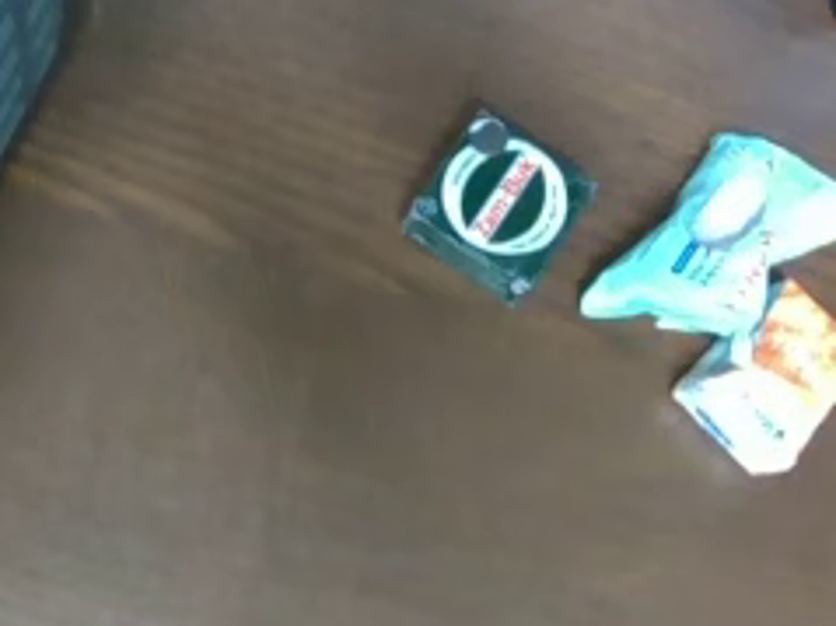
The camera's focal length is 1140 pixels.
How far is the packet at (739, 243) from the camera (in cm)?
51.9
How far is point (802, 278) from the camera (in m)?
0.533
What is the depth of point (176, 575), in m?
0.460
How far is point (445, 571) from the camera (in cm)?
47.6
